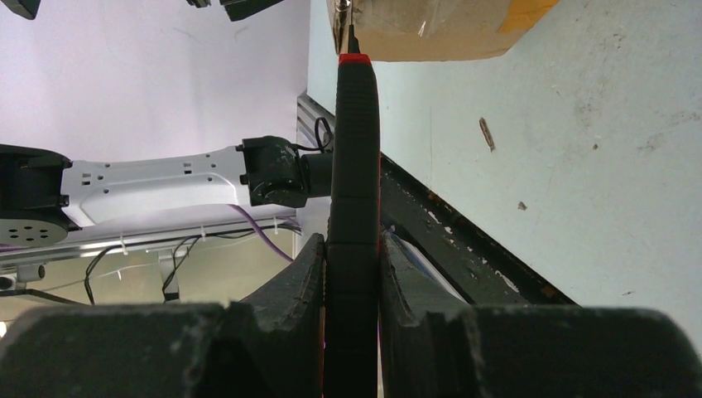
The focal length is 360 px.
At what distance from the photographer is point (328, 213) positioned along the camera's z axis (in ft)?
2.101

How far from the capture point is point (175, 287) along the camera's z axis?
2.721ft

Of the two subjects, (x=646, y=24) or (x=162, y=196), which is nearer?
(x=646, y=24)

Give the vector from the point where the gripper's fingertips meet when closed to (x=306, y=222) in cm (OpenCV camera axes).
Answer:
(-10.5, 3.4, 64.7)

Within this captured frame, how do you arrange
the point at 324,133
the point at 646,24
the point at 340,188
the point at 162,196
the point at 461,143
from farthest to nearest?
the point at 324,133 > the point at 162,196 > the point at 461,143 > the point at 646,24 > the point at 340,188

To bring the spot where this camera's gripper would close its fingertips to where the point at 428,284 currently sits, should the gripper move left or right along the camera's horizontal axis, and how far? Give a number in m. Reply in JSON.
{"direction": "right", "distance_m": 0.020}

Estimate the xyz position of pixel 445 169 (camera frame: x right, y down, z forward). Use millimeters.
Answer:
(82, -27, 320)

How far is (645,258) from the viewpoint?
17.6cm

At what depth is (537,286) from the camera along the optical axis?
24.1 cm

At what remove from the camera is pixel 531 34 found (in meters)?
0.224

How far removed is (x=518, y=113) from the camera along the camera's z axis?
0.240 m

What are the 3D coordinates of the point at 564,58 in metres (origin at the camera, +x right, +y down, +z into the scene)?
(0.122, -0.082, 0.205)

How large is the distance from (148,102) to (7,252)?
398mm

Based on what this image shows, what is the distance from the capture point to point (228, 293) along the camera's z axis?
35.24 inches

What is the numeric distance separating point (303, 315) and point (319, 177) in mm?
410

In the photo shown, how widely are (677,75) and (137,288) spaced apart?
0.952m

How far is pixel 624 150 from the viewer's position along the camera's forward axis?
180 mm

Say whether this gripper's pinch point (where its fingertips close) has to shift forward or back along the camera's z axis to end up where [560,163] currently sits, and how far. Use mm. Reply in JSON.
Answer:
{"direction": "forward", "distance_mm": 65}

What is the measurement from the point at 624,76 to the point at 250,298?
0.204 metres

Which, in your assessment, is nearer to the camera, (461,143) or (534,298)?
(534,298)

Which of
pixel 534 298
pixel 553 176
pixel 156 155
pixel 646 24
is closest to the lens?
pixel 646 24

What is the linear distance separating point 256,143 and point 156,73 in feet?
1.108

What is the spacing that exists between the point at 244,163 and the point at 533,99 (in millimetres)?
332

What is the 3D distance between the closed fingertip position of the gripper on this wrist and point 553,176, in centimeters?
14.7

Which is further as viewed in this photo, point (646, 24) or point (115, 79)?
point (115, 79)

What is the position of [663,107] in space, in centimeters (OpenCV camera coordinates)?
(14.4, -4.3, 16.3)

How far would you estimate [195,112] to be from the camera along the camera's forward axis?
70.0 cm
